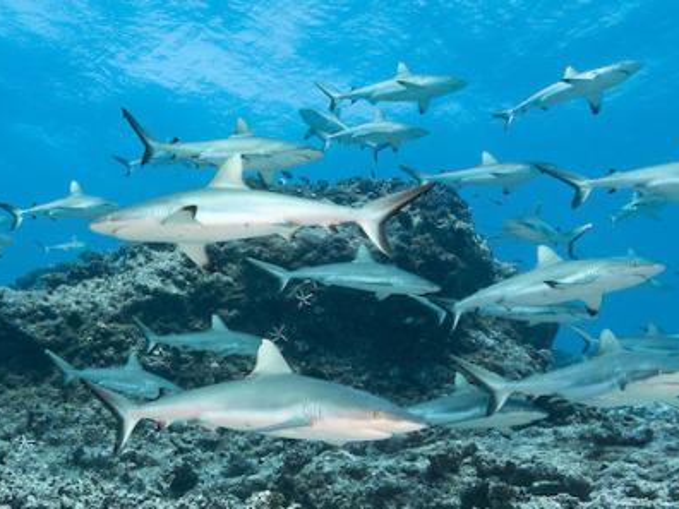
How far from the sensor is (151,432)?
8699 millimetres

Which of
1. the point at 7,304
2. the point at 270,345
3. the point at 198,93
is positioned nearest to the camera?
the point at 270,345

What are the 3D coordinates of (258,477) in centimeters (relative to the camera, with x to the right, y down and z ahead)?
(-81, 220, 701)

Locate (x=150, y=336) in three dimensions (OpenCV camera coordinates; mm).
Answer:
(-2371, 1027, 8798)

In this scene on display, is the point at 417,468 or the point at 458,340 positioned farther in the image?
the point at 458,340

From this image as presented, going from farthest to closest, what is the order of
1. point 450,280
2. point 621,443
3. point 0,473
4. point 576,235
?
1. point 576,235
2. point 450,280
3. point 621,443
4. point 0,473

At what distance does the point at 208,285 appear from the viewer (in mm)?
10236

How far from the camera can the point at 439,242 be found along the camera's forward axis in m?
11.5

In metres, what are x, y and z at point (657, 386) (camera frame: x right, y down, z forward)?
(2.81, 1.17, 6.52)

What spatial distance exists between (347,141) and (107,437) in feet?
24.7

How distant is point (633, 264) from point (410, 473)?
286 cm

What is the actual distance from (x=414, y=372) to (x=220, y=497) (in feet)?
16.1

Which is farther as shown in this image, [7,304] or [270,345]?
[7,304]

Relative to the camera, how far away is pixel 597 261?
23.8 ft

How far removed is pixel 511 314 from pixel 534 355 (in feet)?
6.02

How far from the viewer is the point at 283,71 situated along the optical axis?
155ft

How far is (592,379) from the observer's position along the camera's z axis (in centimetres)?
654

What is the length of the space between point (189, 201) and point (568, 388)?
3.80 metres

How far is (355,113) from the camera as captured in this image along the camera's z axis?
51234mm

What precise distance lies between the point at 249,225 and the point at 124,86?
2051 inches

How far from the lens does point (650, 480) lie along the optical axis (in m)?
6.43

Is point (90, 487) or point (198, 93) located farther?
point (198, 93)

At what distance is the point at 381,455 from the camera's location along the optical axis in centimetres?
773
